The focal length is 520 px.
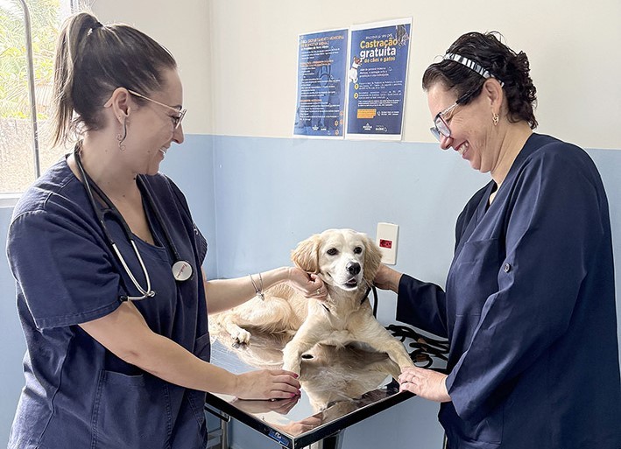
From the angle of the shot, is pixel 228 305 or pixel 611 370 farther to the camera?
pixel 228 305

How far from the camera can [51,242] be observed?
2.72 feet

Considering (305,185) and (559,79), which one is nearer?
(559,79)

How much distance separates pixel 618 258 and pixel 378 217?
699mm

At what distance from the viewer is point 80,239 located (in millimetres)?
854

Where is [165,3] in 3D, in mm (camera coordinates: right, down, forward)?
(-595, -903, 2123)

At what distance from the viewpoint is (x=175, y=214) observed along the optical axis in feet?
3.69

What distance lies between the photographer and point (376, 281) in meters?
1.54

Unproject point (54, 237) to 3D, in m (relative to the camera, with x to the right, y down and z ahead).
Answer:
(-0.41, 0.02, 0.83)

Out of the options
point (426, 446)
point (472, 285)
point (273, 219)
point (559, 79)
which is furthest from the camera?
point (273, 219)

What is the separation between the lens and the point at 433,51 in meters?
1.48

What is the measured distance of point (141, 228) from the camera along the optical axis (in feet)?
3.34

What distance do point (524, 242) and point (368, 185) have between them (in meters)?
0.85

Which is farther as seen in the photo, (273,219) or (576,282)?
(273,219)

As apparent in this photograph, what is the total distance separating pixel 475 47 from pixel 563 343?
60cm

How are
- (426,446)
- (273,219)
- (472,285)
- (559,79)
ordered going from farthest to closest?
(273,219) → (426,446) → (559,79) → (472,285)

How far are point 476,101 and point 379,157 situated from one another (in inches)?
24.4

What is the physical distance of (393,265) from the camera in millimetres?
1669

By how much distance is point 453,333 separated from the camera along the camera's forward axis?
3.66 feet

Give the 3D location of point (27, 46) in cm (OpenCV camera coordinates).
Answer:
(-103, -64, 188)

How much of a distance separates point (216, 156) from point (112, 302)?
153 centimetres

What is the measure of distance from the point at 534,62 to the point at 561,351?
0.74m

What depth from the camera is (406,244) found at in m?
1.63
